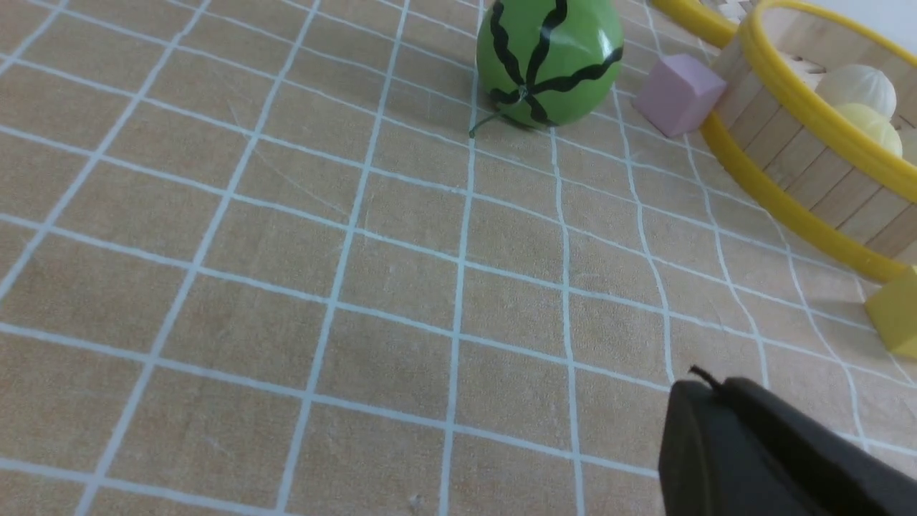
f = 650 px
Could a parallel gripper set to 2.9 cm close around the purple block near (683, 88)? no
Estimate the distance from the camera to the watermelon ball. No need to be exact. 30 cm
